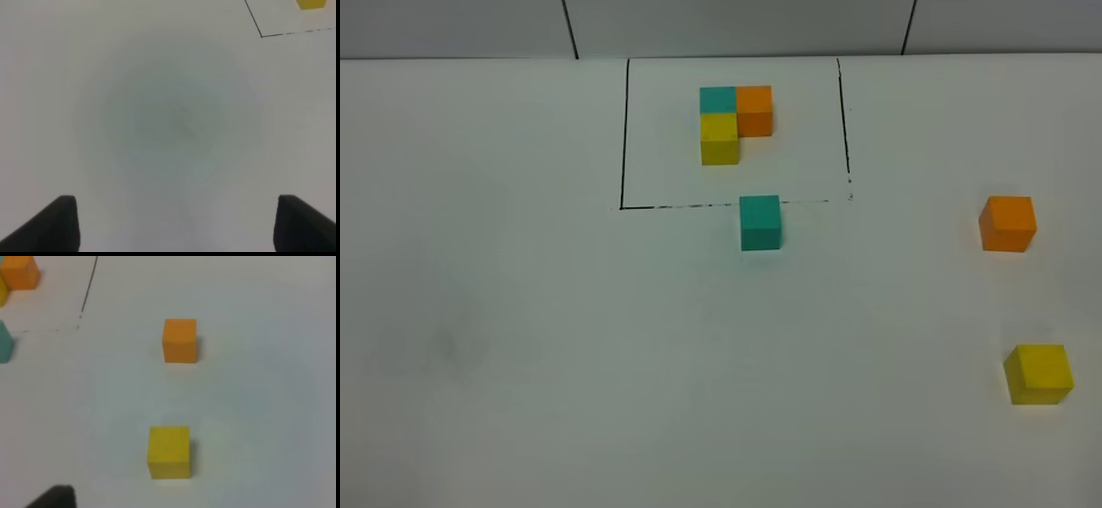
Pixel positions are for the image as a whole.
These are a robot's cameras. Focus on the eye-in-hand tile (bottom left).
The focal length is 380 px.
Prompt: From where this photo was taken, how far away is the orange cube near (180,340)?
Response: Roughly 43.4 centimeters.

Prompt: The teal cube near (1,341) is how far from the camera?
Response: Roughly 44.9 centimeters.

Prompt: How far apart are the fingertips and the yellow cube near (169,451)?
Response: That's about 23.4 centimeters.

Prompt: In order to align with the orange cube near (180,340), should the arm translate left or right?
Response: Left, that's it.

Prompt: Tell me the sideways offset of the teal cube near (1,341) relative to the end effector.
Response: 22.0 centimeters left or so.

